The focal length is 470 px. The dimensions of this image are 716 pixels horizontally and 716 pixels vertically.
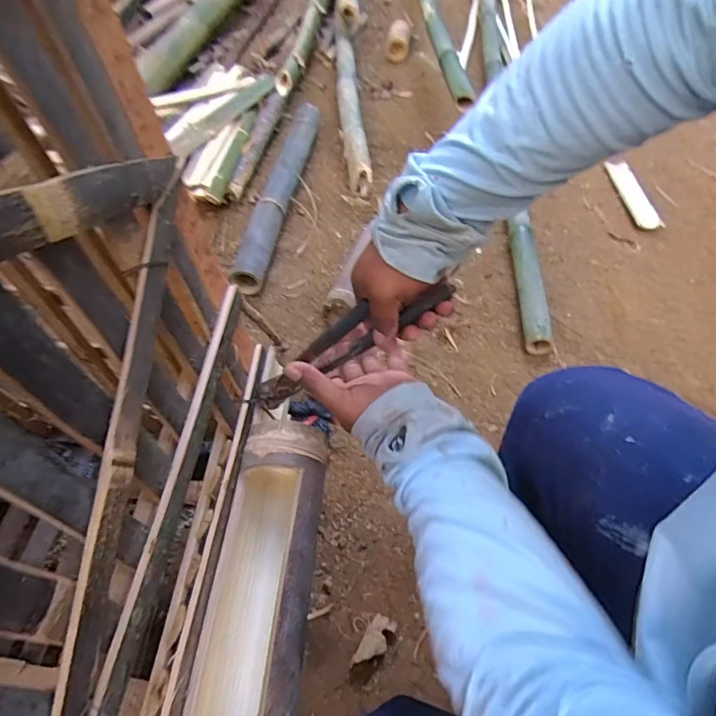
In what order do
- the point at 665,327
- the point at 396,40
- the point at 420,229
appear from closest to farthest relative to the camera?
the point at 420,229, the point at 665,327, the point at 396,40

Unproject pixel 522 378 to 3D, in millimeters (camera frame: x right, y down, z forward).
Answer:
(343, 44, 976)

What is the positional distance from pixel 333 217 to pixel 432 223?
1.12 meters

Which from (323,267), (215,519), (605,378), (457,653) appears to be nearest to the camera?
(457,653)

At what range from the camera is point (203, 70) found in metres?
2.20

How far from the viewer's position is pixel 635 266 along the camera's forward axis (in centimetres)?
120.8

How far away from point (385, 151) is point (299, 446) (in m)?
1.46

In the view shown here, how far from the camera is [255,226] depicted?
124.2 centimetres

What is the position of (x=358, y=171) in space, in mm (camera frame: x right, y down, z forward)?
(1, -564, 1416)

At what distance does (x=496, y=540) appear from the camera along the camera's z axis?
309 millimetres

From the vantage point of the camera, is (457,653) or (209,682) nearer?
(457,653)

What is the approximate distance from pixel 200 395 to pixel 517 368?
2.548 ft

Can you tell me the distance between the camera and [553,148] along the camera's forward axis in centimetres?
30.3

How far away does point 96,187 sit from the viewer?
0.800 feet

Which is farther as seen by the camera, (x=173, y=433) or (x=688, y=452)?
(x=688, y=452)

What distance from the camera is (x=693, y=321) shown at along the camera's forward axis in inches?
42.68

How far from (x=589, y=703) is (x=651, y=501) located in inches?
10.74

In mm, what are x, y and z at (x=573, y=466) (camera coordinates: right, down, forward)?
(226, 113, 489)

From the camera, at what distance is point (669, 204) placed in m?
1.34

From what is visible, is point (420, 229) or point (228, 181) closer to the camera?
point (420, 229)

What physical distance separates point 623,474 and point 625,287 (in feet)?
2.85

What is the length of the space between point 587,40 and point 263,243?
102.6 cm

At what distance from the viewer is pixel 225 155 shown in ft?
4.81
